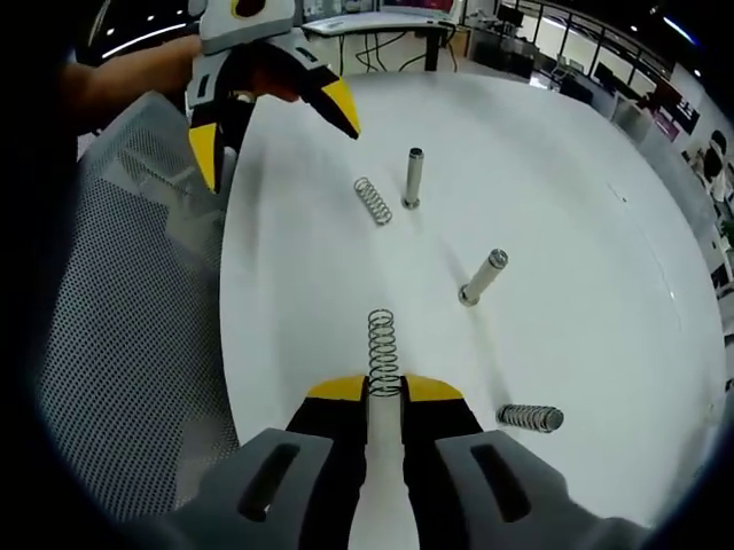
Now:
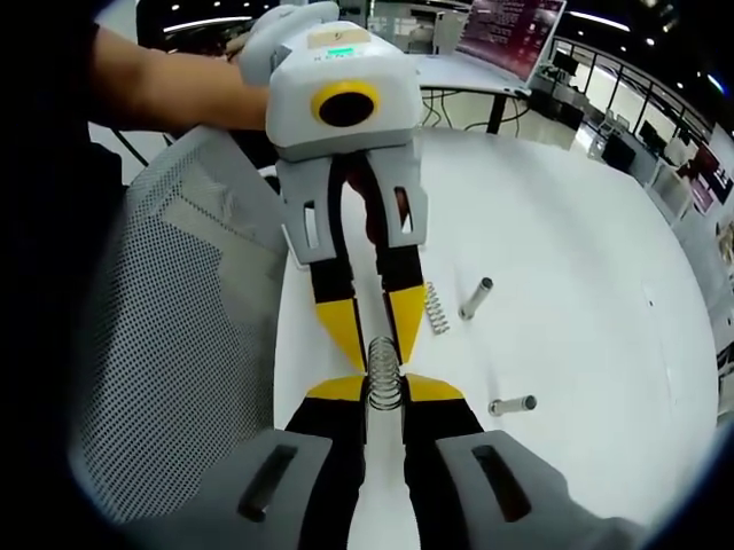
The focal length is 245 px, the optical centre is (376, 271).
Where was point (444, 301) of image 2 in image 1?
[387, 200]
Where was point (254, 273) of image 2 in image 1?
[197, 220]
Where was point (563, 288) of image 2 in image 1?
[522, 180]
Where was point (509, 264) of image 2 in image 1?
[455, 162]
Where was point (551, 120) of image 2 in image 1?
[501, 72]
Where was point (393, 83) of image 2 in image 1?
out of view
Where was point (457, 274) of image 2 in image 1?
[398, 175]
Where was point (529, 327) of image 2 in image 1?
[490, 214]
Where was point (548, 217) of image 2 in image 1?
[494, 126]
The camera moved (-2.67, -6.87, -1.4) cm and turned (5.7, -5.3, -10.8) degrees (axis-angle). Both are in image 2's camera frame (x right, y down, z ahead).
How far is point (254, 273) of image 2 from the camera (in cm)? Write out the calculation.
Match in image 1: (197, 220)
Lens distortion: too large to triangulate
Depth by eye: about 24.7 cm
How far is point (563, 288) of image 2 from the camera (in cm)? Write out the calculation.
Match in image 1: (522, 180)
Lens distortion: too large to triangulate
Depth by eye: about 24.0 cm
